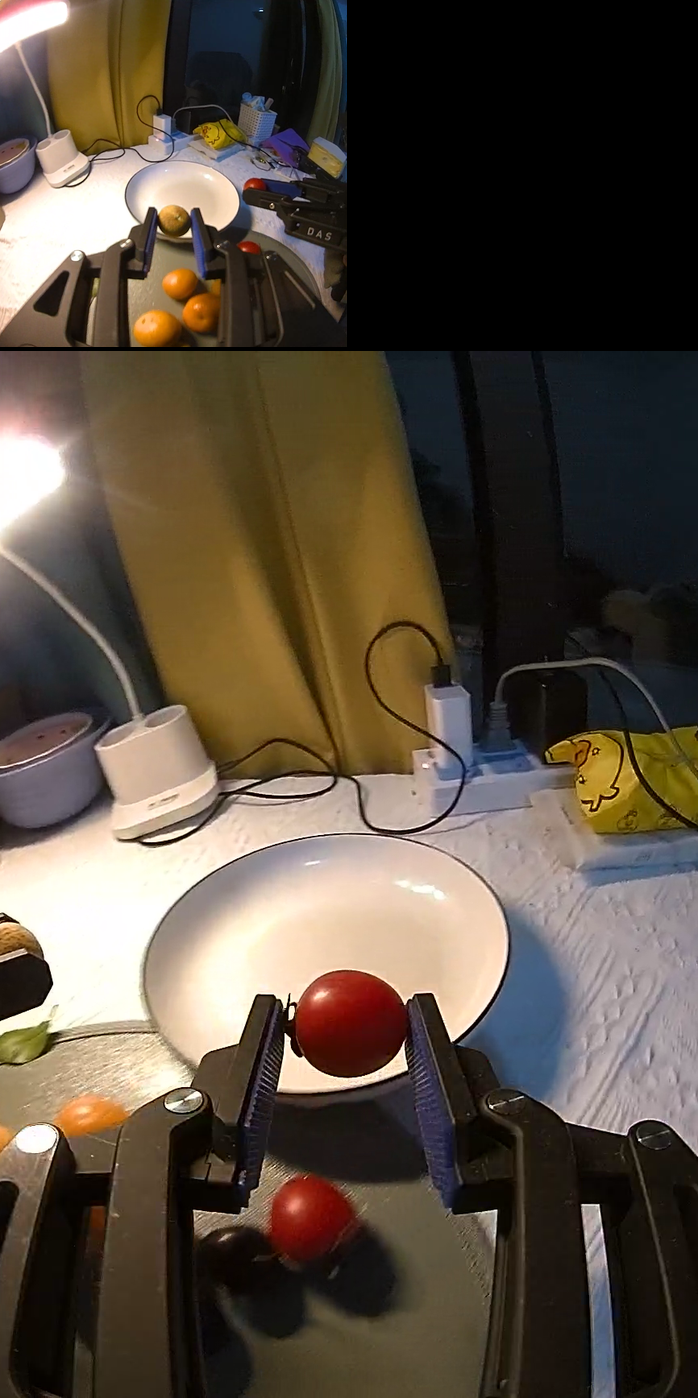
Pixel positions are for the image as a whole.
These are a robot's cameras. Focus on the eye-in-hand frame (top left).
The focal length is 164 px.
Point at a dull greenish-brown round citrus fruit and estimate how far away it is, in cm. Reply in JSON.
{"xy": [174, 220], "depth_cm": 10.6}
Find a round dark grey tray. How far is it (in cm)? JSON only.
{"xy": [289, 256], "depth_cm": 17.6}
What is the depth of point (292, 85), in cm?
66.3
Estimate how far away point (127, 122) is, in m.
0.377
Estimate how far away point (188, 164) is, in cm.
31.9
